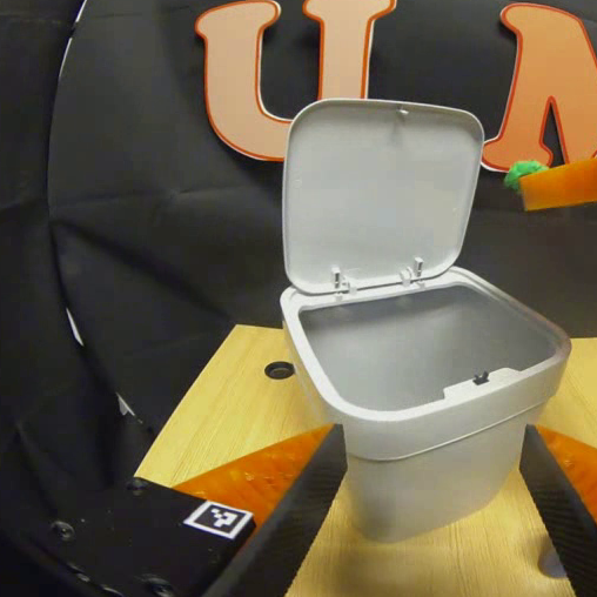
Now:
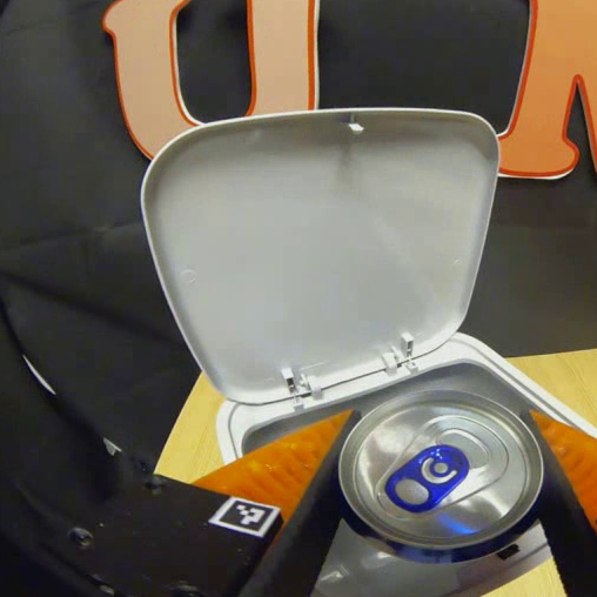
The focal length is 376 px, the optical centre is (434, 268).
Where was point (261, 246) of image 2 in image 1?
[340, 177]
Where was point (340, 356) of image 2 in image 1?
[371, 267]
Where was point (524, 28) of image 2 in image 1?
[512, 62]
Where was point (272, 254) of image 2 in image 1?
[345, 183]
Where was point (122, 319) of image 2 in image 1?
[168, 277]
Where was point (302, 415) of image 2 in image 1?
[341, 306]
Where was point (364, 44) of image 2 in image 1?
[400, 71]
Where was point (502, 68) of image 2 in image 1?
[495, 91]
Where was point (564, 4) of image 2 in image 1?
[542, 43]
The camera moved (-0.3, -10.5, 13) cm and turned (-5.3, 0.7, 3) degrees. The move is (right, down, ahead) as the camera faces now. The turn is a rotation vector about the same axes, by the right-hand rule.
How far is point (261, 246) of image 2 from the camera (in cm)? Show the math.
In image 1: (340, 177)
Lens distortion: too large to triangulate
Estimated depth ≈ 18.3 cm
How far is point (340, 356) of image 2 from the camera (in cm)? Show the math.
In image 1: (371, 267)
Lens distortion: too large to triangulate
Estimated depth ≈ 26.6 cm
